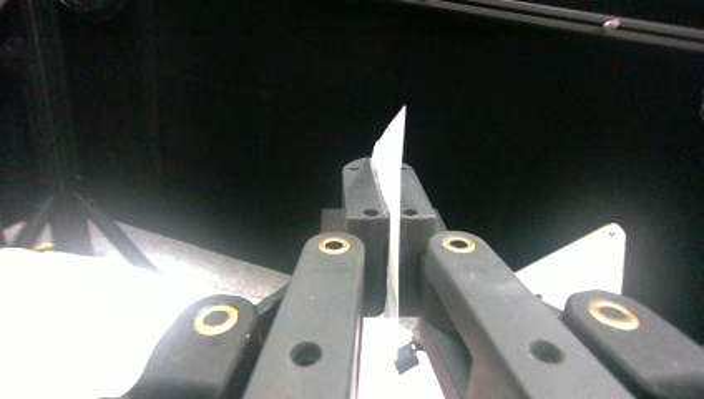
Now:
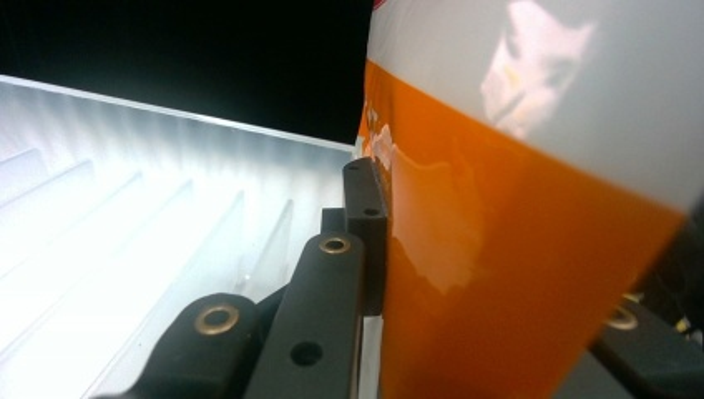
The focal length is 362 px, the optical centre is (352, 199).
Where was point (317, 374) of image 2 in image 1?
on the gripper
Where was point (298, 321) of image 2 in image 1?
on the gripper
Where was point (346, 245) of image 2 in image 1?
on the gripper
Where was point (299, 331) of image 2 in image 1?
on the gripper
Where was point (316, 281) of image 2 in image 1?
on the gripper
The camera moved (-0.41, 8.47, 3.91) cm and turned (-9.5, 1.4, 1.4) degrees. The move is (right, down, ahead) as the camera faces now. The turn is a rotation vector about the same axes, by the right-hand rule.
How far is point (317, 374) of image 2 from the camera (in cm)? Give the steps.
Same point in image 1: it moves with the camera, so can't triangulate
Depth by eye ~ 4.9 cm
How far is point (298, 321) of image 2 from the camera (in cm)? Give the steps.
Same point in image 1: it moves with the camera, so can't triangulate
Depth by eye ~ 5.7 cm
